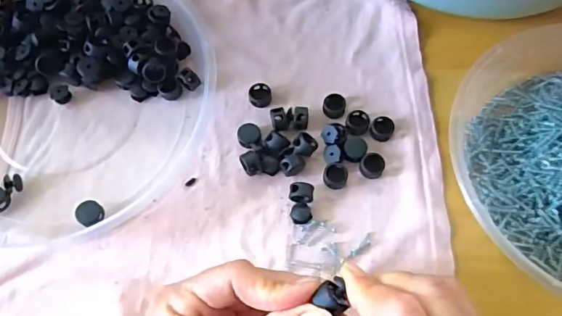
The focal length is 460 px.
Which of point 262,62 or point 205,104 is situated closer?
point 205,104

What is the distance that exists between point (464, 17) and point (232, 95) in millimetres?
200

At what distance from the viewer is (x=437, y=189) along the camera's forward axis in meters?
0.324

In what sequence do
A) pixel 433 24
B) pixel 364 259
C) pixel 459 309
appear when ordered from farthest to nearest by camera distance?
pixel 433 24, pixel 364 259, pixel 459 309

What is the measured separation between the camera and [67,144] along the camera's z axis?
0.341 meters

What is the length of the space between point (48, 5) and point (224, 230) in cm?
22.6

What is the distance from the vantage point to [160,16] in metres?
0.358

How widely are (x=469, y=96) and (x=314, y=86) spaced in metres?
0.113

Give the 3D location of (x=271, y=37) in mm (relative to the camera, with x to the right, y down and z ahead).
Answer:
(-8, -99, 376)

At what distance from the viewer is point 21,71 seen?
1.139 feet

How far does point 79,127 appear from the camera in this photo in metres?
0.346

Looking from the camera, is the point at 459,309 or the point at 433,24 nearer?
the point at 459,309

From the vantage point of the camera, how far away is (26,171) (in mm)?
333

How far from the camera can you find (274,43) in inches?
14.71

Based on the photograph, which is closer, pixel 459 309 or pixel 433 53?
pixel 459 309

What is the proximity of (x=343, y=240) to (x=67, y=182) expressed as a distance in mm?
200

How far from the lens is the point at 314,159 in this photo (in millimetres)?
333

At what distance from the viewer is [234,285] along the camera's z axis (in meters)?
0.226

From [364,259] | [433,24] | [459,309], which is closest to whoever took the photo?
[459,309]

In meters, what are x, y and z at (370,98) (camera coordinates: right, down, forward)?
(0.069, -0.046, 0.356)

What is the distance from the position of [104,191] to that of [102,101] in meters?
0.074

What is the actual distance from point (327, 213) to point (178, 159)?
0.379ft

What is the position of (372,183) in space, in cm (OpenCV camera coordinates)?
(6.6, 1.8, 33.1)
